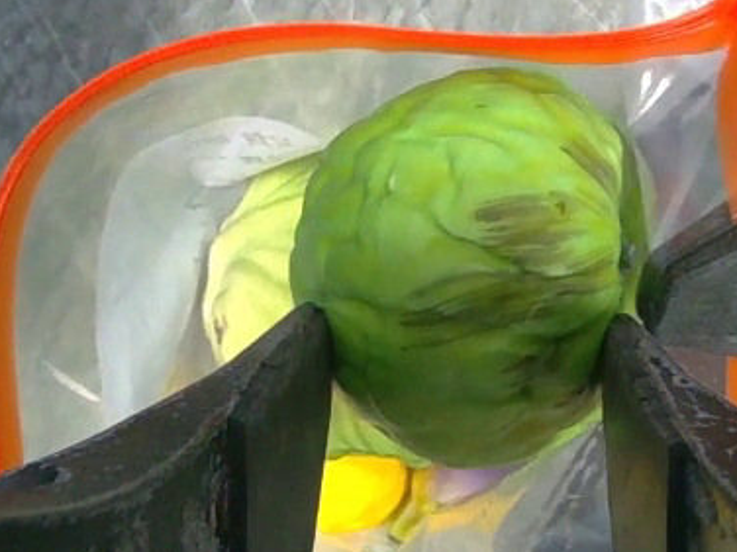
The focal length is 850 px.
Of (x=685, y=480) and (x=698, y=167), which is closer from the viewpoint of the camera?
(x=685, y=480)

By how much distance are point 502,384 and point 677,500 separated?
0.181 ft

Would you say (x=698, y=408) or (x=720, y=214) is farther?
(x=720, y=214)

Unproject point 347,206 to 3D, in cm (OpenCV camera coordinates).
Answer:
(-0.3, -1.1, 13.5)

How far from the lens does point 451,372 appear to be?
130mm

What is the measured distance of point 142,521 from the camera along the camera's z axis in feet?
0.23

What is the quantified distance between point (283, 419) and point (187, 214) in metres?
0.09

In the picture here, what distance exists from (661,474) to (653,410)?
1.4cm

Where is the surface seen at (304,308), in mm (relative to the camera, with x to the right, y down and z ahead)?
(-10, 5, 142)

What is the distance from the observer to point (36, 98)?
0.34m

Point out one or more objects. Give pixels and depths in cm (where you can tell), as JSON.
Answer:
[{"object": "red-orange zipper", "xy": [267, 42]}, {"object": "zip-top bag", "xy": [100, 276]}, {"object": "green cabbage ball", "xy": [453, 210], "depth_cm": 12.6}]

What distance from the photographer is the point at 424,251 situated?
127mm

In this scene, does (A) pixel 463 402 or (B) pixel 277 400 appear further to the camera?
(A) pixel 463 402

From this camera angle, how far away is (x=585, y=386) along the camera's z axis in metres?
0.14

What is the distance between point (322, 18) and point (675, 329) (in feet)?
0.92

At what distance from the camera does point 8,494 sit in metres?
0.07

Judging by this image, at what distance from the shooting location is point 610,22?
42.5 cm

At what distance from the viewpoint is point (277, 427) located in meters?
0.10
